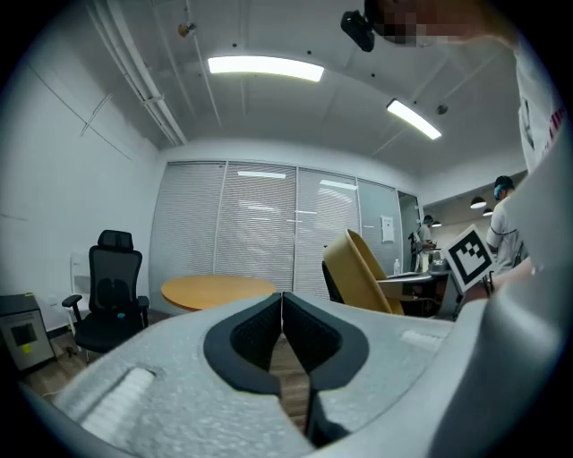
Give me the depth of point (368, 130). Round it. -> around 2.3 metres
How far does point (304, 216) lie from the point of view of this shot? Round it. -> around 2.0 metres
Could you estimate how far point (402, 159) is from the camera? Round it. -> around 2.6 metres
Estimate the real-world distance between point (368, 130) and point (358, 195). Round it. -> around 1.6 metres
Measure the straight-line distance from point (304, 216) to point (308, 275). Round it. -> around 0.9 metres
